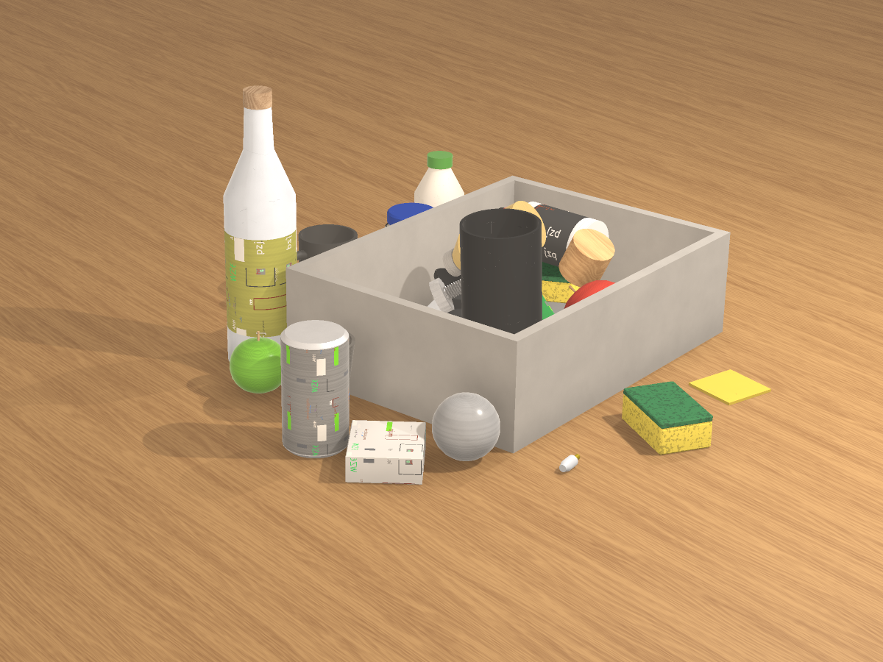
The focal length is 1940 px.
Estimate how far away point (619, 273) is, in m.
2.253
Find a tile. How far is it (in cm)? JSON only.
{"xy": [729, 387], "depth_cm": 205.6}
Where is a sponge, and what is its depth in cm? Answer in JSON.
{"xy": [667, 418], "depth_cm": 191.0}
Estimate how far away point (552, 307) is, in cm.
223.6
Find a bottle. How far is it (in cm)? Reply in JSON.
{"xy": [257, 229], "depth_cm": 201.8}
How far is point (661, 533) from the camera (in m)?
1.768
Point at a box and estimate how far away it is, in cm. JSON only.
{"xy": [385, 452], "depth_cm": 184.6}
